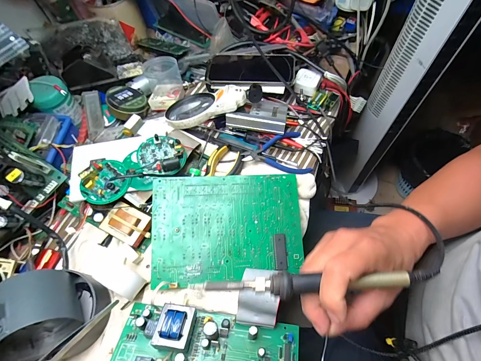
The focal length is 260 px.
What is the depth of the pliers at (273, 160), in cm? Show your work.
Opposite edges: (254, 151), (312, 171)
True size parallel to the image plane ≈ 10.6 cm
Size in the image = √((312 - 254)² + (171 - 151)²) = 61 px
Depth = focal length × true size / size in the image = 260 × 10.6 / 61 = 45.2 cm
